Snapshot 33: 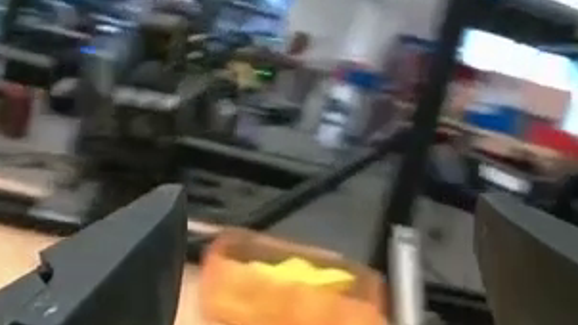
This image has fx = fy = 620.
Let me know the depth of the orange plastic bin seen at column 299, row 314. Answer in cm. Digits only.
63.1
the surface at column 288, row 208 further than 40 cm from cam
Yes.
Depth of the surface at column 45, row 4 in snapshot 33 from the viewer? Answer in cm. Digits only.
128.3
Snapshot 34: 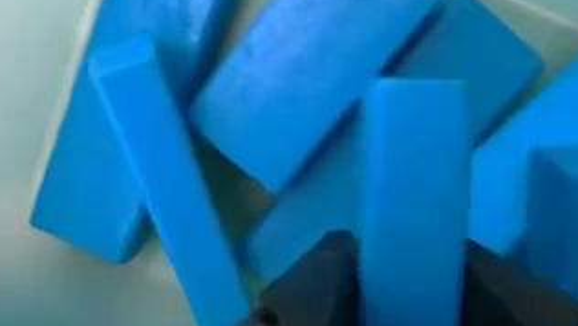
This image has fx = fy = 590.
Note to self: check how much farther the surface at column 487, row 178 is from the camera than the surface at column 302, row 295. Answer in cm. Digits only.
6.5
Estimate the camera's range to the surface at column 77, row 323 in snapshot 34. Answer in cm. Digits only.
17.9
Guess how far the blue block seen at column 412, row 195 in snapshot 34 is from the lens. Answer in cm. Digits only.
8.0
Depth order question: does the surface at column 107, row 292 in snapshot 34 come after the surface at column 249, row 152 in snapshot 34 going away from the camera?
Yes.
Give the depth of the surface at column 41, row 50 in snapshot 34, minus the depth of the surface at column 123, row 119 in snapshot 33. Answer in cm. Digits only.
-42.5
